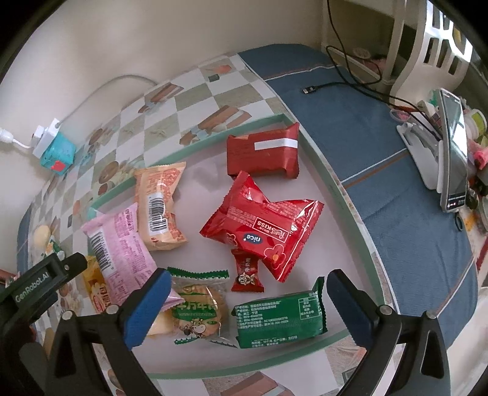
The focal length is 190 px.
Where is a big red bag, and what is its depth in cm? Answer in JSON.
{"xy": [268, 225], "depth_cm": 13.7}
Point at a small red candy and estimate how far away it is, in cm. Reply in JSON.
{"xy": [245, 273], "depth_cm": 15.1}
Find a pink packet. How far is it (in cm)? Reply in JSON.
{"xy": [122, 244], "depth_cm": 12.4}
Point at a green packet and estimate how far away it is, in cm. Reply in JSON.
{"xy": [281, 320], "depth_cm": 12.5}
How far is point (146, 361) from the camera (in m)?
0.14
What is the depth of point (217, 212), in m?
0.16
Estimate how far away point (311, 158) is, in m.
0.18
